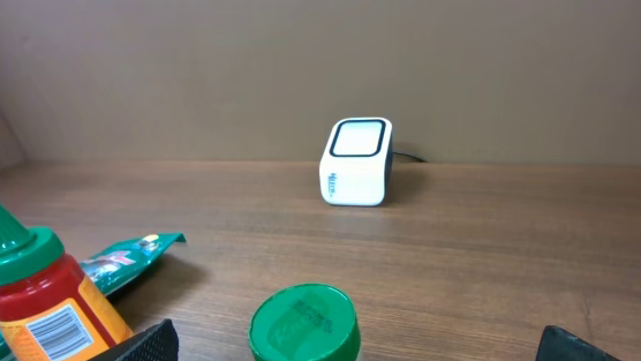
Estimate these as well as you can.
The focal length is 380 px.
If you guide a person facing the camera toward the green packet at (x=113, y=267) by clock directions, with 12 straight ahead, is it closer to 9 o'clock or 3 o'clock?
3 o'clock
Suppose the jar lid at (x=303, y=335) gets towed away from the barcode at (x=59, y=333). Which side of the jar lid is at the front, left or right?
right
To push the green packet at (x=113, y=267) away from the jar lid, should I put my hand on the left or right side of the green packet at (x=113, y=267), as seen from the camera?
right
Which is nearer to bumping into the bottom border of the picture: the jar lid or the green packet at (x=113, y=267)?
the jar lid
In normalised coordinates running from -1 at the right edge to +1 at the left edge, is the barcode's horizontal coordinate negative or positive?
positive
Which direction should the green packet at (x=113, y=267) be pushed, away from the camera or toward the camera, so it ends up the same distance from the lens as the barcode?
toward the camera
